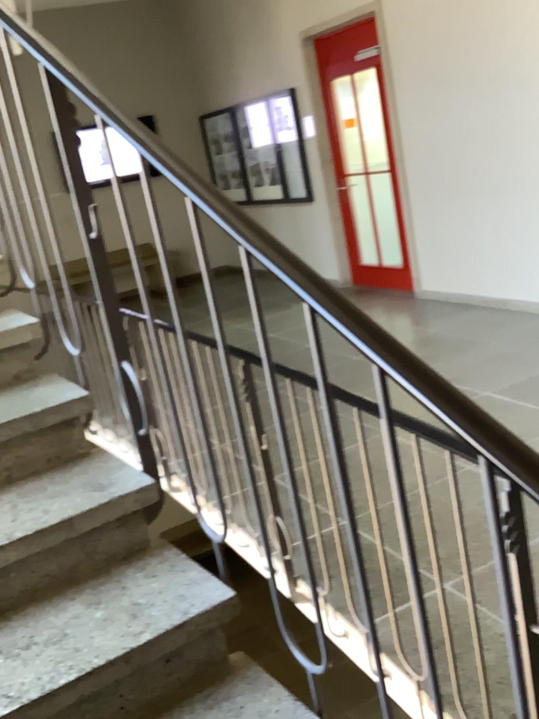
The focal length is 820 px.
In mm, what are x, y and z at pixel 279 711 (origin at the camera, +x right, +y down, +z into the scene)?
(18, 630, 1458)

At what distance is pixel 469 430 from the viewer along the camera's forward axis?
0.99m

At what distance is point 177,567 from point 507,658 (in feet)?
2.55

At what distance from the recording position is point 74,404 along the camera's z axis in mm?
2049

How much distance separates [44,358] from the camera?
228cm

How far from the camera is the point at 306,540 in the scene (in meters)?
3.19

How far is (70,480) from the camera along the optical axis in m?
1.94

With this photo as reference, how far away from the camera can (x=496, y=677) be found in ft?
6.46

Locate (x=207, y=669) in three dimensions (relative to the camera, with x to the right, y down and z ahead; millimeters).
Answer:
(-122, 612, 1610)

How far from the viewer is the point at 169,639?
154 centimetres

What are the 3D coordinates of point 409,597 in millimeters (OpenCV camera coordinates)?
(333, 569, 1941)

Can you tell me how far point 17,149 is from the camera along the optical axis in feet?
6.61

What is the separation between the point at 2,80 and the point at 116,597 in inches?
49.1

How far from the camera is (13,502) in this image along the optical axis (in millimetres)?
1851

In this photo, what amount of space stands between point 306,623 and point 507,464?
90.1 inches
